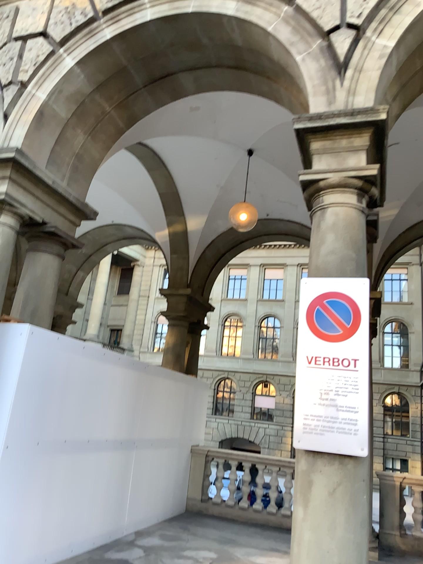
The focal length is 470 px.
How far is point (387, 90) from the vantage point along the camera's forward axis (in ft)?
12.4

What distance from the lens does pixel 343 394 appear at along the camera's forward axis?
264 centimetres

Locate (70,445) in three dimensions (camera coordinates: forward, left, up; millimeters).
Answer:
(4676, 1404, -1693)

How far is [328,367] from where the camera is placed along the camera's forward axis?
8.91ft

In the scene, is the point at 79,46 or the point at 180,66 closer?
the point at 79,46

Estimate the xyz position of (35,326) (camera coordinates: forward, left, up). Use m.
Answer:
(4.57, 1.72, -0.49)

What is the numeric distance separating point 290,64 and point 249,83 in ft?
3.41

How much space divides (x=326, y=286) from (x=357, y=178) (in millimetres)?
785

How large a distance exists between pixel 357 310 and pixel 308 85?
1.71 meters

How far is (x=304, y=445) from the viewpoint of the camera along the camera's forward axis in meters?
2.65

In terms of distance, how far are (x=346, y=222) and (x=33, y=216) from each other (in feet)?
9.53

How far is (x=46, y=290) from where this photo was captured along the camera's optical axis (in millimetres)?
4695

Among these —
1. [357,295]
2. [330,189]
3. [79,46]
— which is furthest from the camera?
[79,46]

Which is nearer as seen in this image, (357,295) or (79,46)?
(357,295)

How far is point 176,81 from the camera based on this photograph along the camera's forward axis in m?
4.83

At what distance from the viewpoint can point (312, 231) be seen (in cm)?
318

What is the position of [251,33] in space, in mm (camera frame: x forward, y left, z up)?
(3967, -344, 2064)

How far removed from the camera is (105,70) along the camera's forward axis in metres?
4.52

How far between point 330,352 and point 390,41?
2254mm

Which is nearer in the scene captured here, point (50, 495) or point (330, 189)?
point (330, 189)

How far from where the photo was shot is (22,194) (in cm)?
425

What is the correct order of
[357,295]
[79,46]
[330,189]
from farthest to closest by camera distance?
[79,46], [330,189], [357,295]

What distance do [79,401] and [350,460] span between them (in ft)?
10.2
